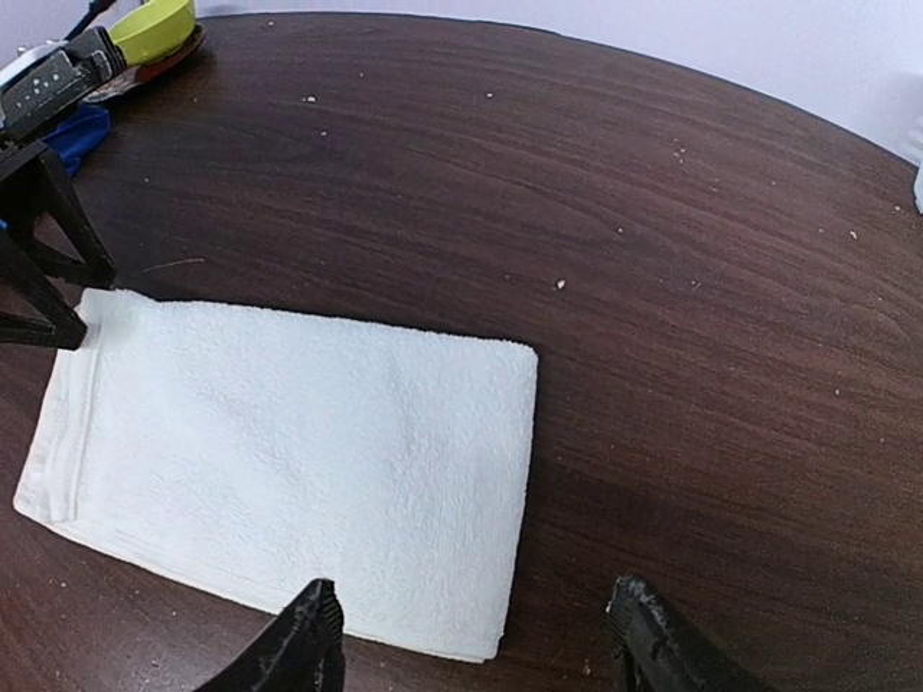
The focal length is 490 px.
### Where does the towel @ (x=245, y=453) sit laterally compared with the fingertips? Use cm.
9.2 cm to the left.

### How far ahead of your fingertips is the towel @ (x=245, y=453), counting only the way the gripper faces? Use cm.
8.5 cm.

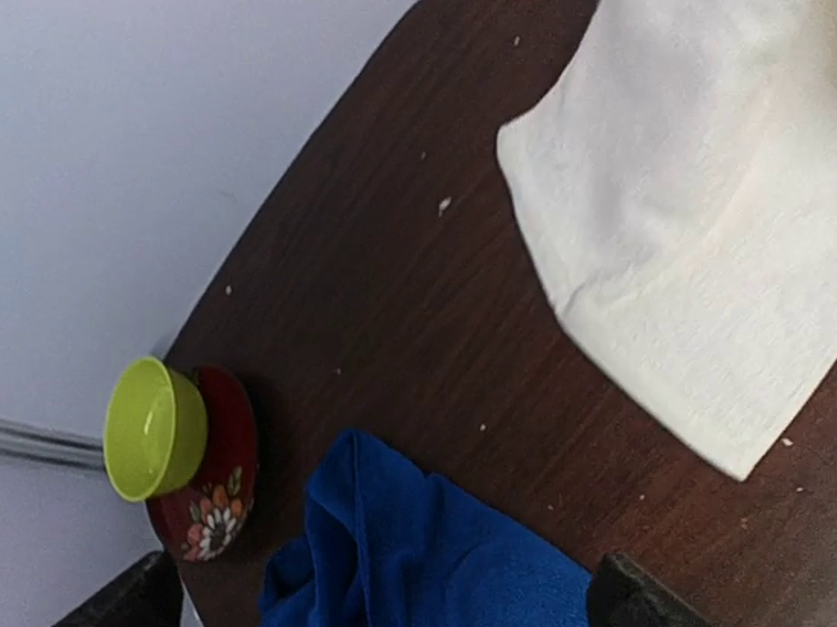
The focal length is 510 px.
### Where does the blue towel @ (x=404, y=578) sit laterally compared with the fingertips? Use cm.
1.1 cm to the right.

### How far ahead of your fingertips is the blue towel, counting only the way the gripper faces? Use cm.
10.6 cm.

